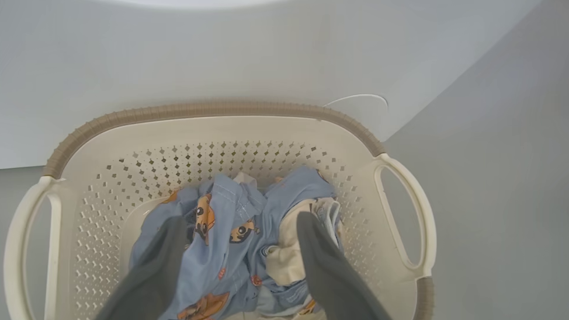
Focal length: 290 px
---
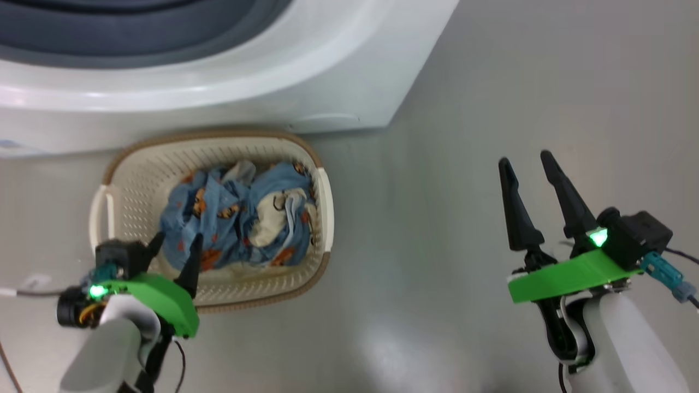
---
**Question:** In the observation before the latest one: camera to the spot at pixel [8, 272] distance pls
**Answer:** approx. 5.8 inches

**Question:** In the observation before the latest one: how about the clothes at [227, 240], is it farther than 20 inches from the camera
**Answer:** nope

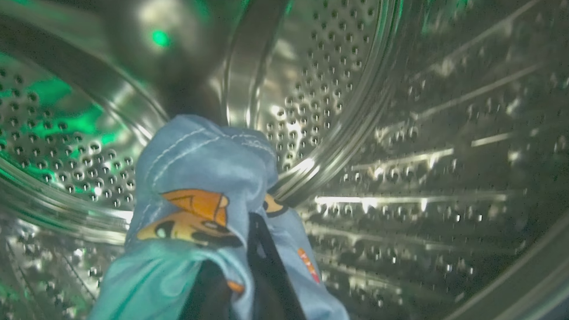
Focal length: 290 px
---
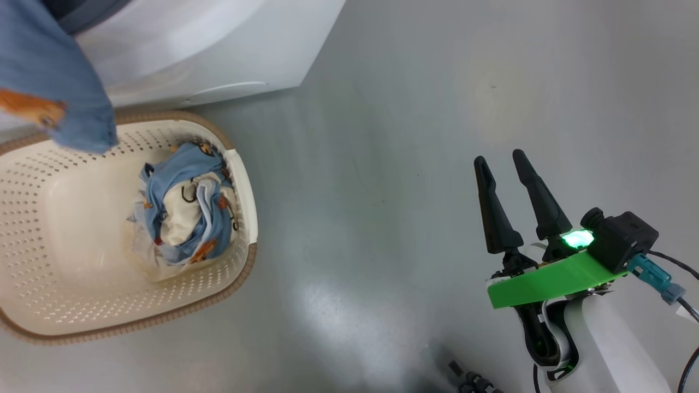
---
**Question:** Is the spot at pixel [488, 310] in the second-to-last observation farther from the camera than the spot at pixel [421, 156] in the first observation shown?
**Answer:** nope

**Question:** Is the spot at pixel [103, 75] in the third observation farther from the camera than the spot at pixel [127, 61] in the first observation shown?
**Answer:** yep

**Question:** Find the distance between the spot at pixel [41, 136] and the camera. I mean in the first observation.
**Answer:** approx. 10.1 inches

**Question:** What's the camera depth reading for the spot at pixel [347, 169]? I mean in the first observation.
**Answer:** approx. 12.7 inches

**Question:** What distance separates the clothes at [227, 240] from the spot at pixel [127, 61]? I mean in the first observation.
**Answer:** approx. 6.7 inches

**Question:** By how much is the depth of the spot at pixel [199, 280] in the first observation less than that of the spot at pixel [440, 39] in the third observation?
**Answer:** 2.8 inches

